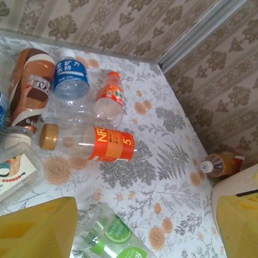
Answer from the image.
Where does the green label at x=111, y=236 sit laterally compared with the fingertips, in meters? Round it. 0.05 metres to the left.
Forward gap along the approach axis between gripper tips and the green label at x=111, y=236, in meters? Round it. 0.11 metres.
